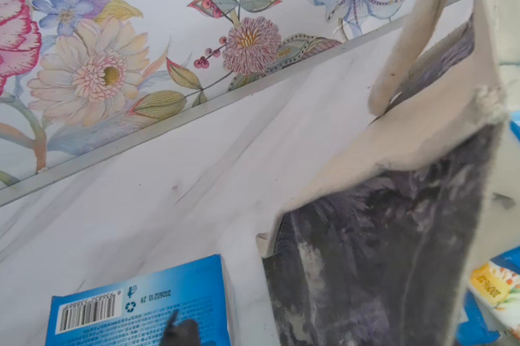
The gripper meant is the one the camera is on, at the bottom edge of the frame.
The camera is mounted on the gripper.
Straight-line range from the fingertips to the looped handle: 127 mm.
